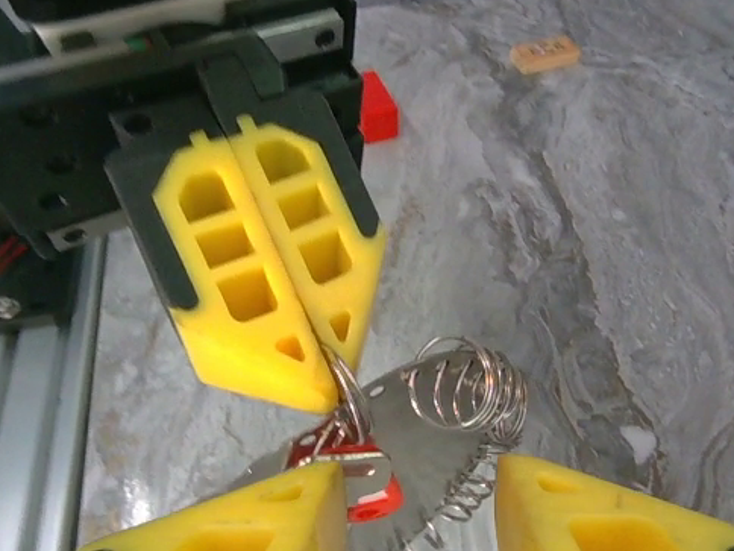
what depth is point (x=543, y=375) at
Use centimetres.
34.5 cm, roughly.

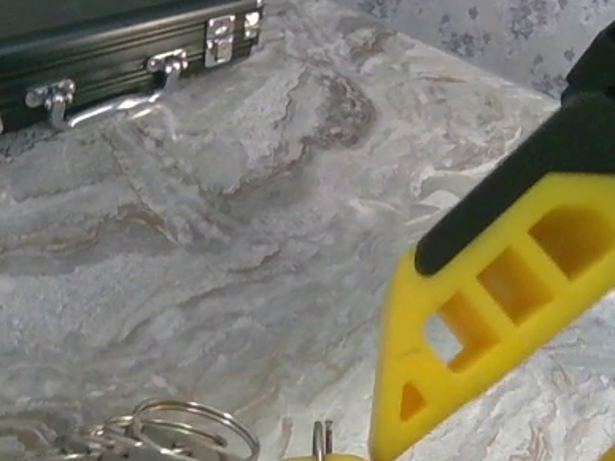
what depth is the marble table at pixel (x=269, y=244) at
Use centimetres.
40.8 cm, roughly.

